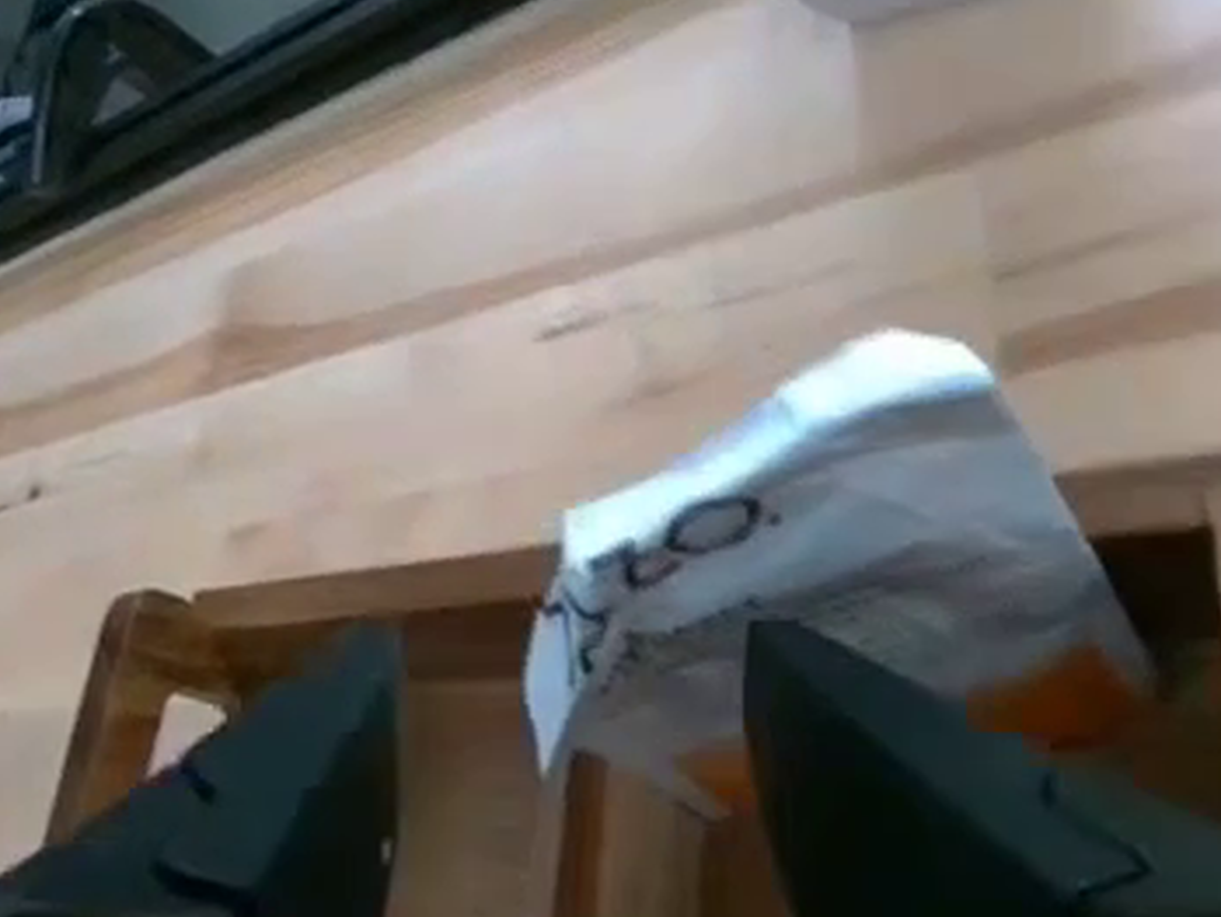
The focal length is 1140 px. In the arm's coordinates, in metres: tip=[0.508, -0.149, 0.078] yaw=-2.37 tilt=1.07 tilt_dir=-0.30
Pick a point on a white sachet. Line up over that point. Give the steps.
White sachet: at (832, 594)
Spot straight below the gripper: (609, 674)
Gap right in the image ≈ 0.020 m
Gap up in the image ≈ 0.005 m
Image right, in the arm's axes = (cos(yaw), sin(yaw)) = (cos(-2.37), sin(-2.37)) = (-0.717, -0.697)
Image up, in the arm's axes = (-sin(yaw), cos(yaw)) = (0.697, -0.717)
Move = gap right · image right + gap up · image up = 0.020 · (-0.717, -0.697) + 0.005 · (0.697, -0.717) = (-0.011, -0.018) m
New position = tip + move = (0.508, -0.149) + (-0.011, -0.018) = (0.497, -0.167) m
Length of the move = √((-0.011)² + (-0.018)²) = 0.021 m
Lined up before moving (within 0.02 m)? 0.021 ≥ 0.02, so no
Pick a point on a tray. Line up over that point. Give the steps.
Tray: at (158, 678)
Spot straight below the gripper: (609, 674)
Gap right in the image ≈ -0.100 m
Gap up in the image ≈ 0.026 m
Image right, in the arm's axes = (cos(yaw), sin(yaw)) = (cos(-2.37), sin(-2.37)) = (-0.717, -0.697)
Image up, in the arm's axes = (-sin(yaw), cos(yaw)) = (0.697, -0.717)
Move = gap right · image right + gap up · image up = -0.100 · (-0.717, -0.697) + 0.026 · (0.697, -0.717) = (0.090, 0.051) m
New position = tip + move = (0.508, -0.149) + (0.090, 0.051) = (0.598, -0.098) m
Length of the move = √(0.090² + 0.051²) = 0.103 m
Lined up before moving (within 0.02 m)? 0.103 ≥ 0.02, so no
